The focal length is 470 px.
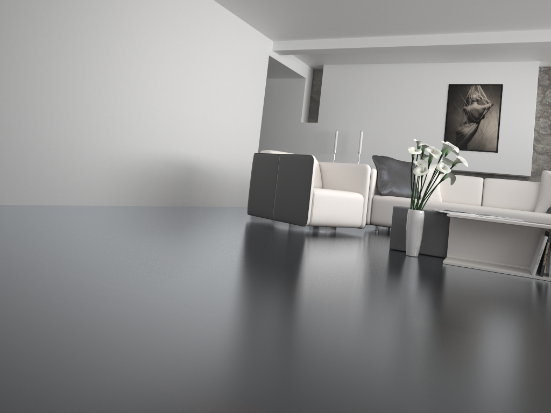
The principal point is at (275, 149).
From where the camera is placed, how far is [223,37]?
5.97 m

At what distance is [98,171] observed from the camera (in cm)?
433

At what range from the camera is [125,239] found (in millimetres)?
2555

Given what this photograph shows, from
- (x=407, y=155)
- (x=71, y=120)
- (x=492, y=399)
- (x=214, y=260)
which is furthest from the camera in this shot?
(x=407, y=155)

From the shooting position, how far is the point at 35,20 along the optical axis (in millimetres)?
3683

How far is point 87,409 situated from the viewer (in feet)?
2.47

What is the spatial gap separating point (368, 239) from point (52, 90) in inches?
114

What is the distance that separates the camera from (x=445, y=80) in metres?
7.24

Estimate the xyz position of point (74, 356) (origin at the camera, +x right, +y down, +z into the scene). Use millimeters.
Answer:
(-404, 416, 953)

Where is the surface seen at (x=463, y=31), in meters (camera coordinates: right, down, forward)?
(2.33, -1.46, 5.87)

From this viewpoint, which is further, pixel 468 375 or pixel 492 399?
pixel 468 375

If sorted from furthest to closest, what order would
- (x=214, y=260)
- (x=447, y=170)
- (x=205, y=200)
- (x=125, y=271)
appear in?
(x=205, y=200), (x=447, y=170), (x=214, y=260), (x=125, y=271)

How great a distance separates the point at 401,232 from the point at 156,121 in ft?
9.22

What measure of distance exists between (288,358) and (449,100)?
6.75m

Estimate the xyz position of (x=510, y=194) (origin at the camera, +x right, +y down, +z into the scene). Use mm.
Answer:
(2503, 481, 5037)

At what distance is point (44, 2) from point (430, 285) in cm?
347

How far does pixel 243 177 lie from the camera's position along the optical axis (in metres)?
6.64

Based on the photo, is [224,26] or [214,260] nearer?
[214,260]

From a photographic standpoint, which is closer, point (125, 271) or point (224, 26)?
point (125, 271)

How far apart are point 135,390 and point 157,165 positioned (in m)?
4.33

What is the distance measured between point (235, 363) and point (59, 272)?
2.98ft

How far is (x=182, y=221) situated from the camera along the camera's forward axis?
3.81 metres

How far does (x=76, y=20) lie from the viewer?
4.01 m
